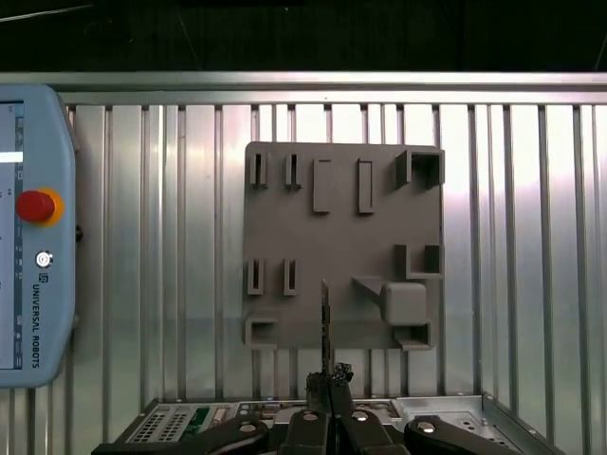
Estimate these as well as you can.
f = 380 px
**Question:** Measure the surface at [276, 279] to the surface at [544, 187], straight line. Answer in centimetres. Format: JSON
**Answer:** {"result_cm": 31.1}

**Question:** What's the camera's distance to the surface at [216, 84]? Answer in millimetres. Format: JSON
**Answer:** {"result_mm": 406}

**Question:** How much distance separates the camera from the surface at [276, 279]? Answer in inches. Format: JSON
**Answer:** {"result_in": 15.5}

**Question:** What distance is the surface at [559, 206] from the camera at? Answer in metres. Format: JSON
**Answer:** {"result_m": 0.409}

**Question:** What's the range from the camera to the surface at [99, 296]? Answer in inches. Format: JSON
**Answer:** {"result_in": 15.6}

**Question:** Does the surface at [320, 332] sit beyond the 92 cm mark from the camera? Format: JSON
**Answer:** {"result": false}

